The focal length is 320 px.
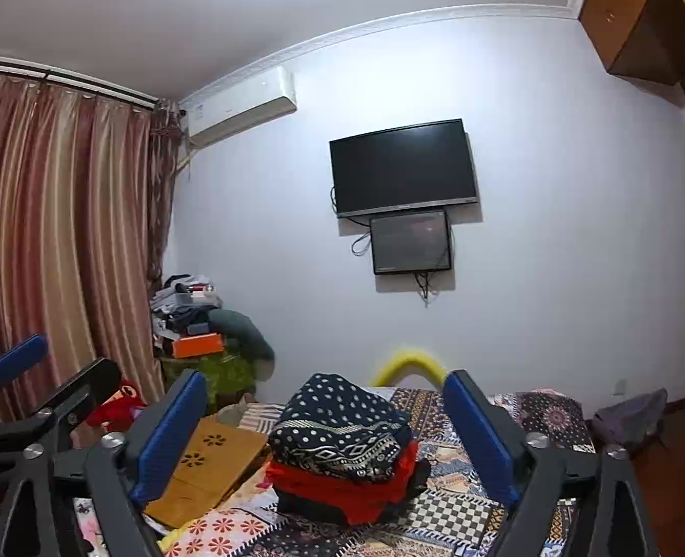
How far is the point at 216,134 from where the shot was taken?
1951mm

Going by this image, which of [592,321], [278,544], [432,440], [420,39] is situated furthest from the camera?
[420,39]

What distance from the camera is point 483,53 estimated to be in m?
1.344

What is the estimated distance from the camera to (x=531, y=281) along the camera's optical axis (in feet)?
4.495

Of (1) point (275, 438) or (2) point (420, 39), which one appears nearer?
(1) point (275, 438)

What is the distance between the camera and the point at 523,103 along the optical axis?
4.287 feet

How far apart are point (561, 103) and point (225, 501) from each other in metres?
2.192

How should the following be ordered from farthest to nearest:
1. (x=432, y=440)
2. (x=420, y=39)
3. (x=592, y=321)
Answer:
(x=420, y=39) → (x=592, y=321) → (x=432, y=440)

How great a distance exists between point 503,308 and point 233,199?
1.733 m

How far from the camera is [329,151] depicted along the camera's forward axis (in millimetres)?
1701

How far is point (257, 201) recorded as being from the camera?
188.7cm

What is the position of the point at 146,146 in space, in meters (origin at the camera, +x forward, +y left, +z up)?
(1.814, 1.381, 0.964)

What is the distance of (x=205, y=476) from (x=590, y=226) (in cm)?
191.3

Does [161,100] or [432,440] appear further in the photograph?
[161,100]

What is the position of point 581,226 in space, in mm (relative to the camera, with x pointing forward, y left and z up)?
(1254, -1212, 268)

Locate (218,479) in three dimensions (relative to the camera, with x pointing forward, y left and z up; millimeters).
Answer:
(700, 336, -556)

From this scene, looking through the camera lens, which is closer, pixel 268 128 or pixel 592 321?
pixel 592 321

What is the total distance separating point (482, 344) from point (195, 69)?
2457 millimetres

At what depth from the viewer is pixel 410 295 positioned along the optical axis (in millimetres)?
1597

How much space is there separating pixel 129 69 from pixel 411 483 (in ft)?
8.161

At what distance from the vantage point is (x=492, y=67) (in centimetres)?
133.8

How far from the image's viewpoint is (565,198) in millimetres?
1277

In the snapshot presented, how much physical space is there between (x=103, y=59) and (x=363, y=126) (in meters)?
1.711
